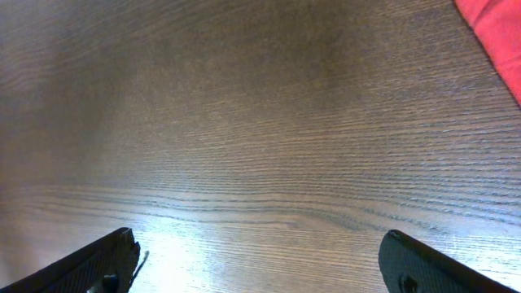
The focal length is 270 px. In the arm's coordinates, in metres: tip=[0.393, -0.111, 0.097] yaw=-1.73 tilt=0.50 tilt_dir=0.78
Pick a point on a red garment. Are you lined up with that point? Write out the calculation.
Red garment: at (492, 15)
Going straight down, the gripper lands at: (318, 174)
Error right in the image ≈ 0.087 m
Error up in the image ≈ 0.096 m
Image right, in the arm's axes = (cos(yaw), sin(yaw)) = (cos(-1.73), sin(-1.73)) = (-0.159, -0.987)
Image up, in the arm's axes = (-sin(yaw), cos(yaw)) = (0.987, -0.159)
Move = error right × image right + error up × image up = 0.087 × (-0.159, -0.987) + 0.096 × (0.987, -0.159) = (0.081, -0.101) m
Goal = tip + move = (0.393, -0.111) + (0.081, -0.101) = (0.474, -0.212) m
Distance to move = √(0.081² + (-0.101)²) = 0.129 m
Lined up (within 0.02 m)? 0.129 ≥ 0.02, so no
